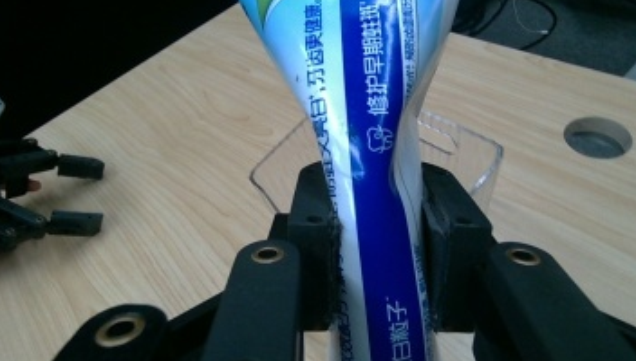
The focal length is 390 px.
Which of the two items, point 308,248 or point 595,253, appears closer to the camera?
point 308,248

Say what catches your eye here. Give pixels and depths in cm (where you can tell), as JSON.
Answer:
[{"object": "tube", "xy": [374, 127], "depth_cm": 7.7}, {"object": "clear box", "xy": [459, 148]}]

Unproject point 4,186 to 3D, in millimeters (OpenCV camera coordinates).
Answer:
(-290, 6, 380)

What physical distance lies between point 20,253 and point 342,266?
421 millimetres

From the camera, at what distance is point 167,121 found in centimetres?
46.7

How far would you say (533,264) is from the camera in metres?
0.07

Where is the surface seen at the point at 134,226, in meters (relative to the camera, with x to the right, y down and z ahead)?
(-0.171, 0.043, 0.376)

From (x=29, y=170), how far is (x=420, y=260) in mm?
418

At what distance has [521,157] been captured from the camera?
316 millimetres

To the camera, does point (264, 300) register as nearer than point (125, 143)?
Yes

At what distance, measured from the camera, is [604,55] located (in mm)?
1290

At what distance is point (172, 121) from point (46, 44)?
0.37 metres

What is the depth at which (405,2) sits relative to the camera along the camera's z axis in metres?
0.07

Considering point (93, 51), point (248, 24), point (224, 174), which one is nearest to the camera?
point (224, 174)

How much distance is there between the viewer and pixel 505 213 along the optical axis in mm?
288

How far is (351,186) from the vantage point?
7.9cm

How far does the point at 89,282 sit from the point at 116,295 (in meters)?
0.03

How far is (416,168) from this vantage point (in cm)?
8.4
